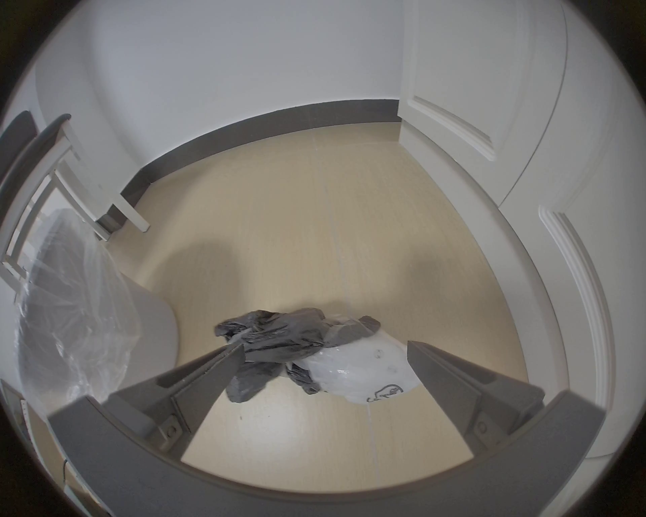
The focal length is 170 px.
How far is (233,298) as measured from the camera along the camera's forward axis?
256 mm

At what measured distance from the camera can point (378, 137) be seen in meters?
0.497

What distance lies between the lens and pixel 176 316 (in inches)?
9.69

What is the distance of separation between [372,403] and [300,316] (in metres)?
0.146

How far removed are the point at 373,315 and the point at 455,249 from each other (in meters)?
0.192

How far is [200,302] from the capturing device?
0.844 feet

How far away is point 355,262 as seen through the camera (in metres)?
0.268

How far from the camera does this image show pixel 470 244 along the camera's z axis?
0.261 meters

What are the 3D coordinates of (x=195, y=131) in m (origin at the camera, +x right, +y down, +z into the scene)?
(-0.494, -0.494, 0.481)

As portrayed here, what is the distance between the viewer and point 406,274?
0.814 feet

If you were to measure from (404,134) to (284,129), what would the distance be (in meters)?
0.431

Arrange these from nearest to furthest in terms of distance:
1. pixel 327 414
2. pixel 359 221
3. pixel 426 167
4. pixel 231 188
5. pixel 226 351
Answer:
pixel 226 351 → pixel 327 414 → pixel 359 221 → pixel 426 167 → pixel 231 188

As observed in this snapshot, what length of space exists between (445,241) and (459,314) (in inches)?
5.12

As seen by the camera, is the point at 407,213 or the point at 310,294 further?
the point at 407,213

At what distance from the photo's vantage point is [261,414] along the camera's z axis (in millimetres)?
167

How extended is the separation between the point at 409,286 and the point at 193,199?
0.581 m

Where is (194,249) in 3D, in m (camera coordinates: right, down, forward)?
(-0.275, -0.020, 0.320)

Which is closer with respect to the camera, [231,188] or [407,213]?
[407,213]

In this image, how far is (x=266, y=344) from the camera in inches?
4.63

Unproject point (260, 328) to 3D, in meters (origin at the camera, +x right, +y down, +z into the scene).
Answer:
(-0.054, 0.059, 0.139)

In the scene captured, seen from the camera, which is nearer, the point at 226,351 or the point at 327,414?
the point at 226,351

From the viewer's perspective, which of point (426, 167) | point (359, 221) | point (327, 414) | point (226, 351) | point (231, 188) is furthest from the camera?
point (231, 188)

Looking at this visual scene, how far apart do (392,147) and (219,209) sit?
1.693 ft
